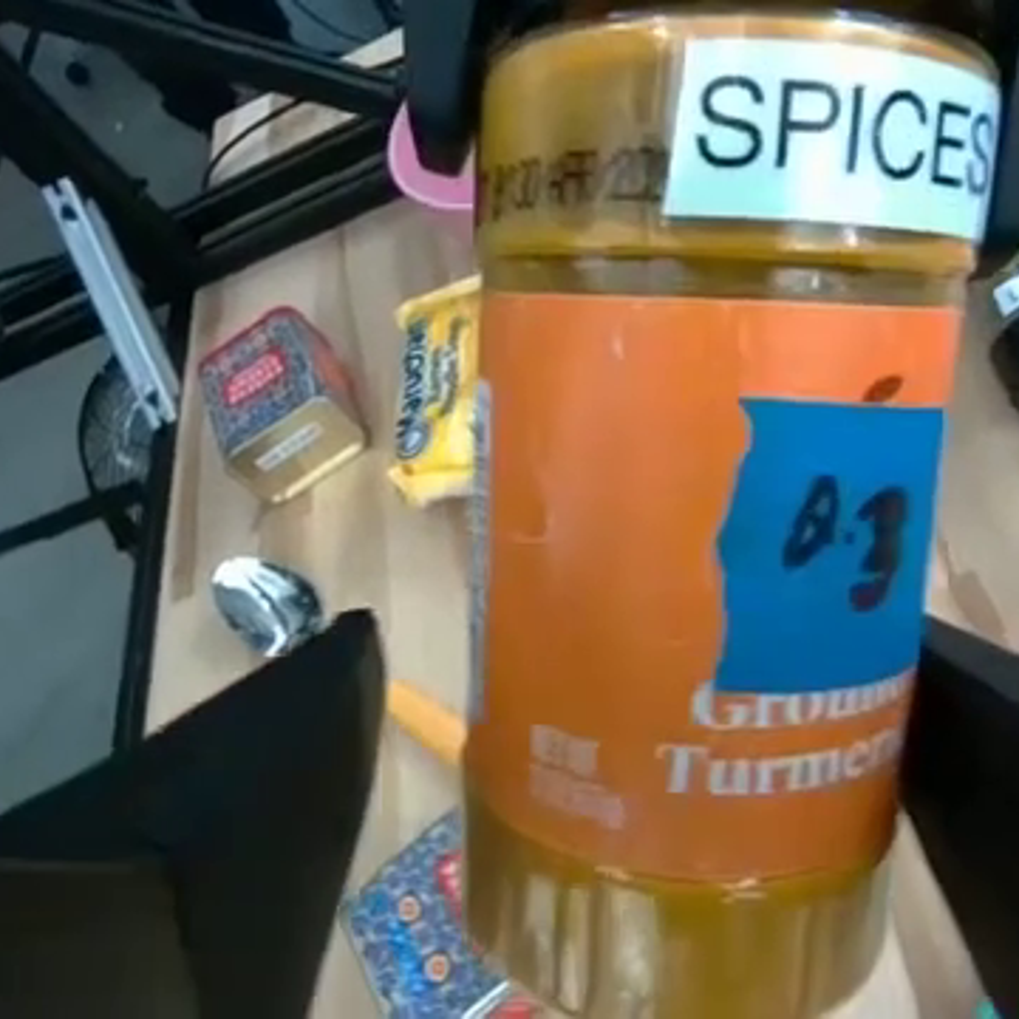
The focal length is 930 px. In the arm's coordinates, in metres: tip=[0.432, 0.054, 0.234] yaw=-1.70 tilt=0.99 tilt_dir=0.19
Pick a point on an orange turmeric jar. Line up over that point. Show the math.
Orange turmeric jar: pixel (720, 510)
Spot straight below the gripper: (649, 659)
Gap right in the image ≈ 0.019 m
Gap up in the image ≈ -0.004 m
Image right, in the arm's axes = (cos(yaw), sin(yaw)) = (cos(-1.70), sin(-1.70)) = (-0.129, -0.992)
Image up, in the arm's axes = (-sin(yaw), cos(yaw)) = (0.992, -0.129)
Move = gap right * image right + gap up * image up = 0.019 * (-0.129, -0.992) + (-0.004) * (0.992, -0.129) = (-0.006, -0.018) m
Goal = tip + move = (0.432, 0.054) + (-0.006, -0.018) = (0.426, 0.036) m
Distance to move = sqrt((-0.006)^2 + (-0.018)^2) = 0.019 m
Already lined up (within 0.02 m)? 0.019 < 0.02, so yes
